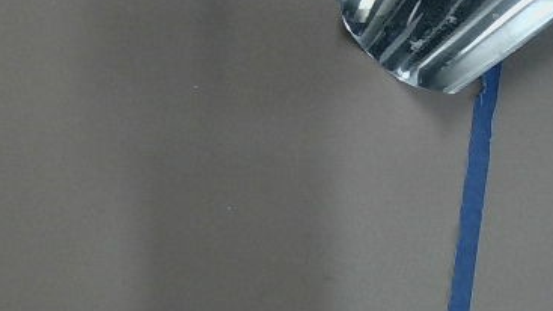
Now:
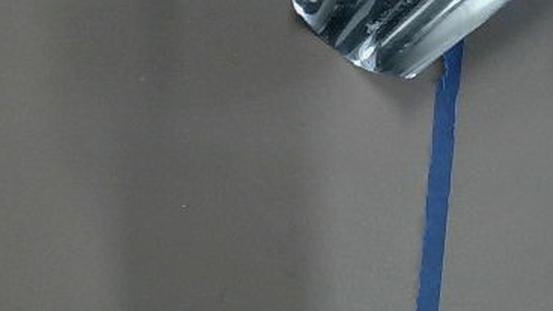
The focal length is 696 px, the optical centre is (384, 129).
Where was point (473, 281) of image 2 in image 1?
[503, 290]
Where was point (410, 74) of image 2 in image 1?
[452, 91]
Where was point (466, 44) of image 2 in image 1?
[505, 64]
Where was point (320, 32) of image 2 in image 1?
[367, 48]
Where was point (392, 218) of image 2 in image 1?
[427, 226]
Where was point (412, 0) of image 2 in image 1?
[454, 20]
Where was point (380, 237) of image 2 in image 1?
[415, 245]
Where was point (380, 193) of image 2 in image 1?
[417, 203]
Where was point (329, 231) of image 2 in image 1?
[366, 237]
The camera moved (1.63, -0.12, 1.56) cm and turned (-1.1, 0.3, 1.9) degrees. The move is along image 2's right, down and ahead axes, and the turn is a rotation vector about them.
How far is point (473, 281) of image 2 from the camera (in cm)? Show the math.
Same point in image 1: (503, 290)
Lens distortion: small
Without the rotation = (503, 290) rotated by (1.1, -0.3, -1.9) degrees = (504, 272)
Disparity in x = 504 - 473 = 31 px
Pixels from centre = 504 - 384 = 120 px
Depth = (focal length * move right - pixels from centre * move ahead) / disparity = (696 * 1.63 - 120 * 1.56) / 31 = (1134.48 - 187.2) / 31 = 947.28 / 31 = 30.6 cm
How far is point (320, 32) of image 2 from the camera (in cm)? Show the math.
Same point in image 1: (367, 48)
Lens distortion: small
Without the rotation = (367, 48) rotated by (1.1, -0.3, -1.9) degrees = (360, 35)
Disparity in x = 360 - 320 = 40 px
Pixels from centre = 360 - 384 = -24 px
Depth = (focal length * move right - pixels from centre * move ahead) / disparity = (696 * 1.63 - (-24) * 1.56) / 40 = (1134.48 - (-37.44)) / 40 = 1171.92 / 40 = 29.3 cm
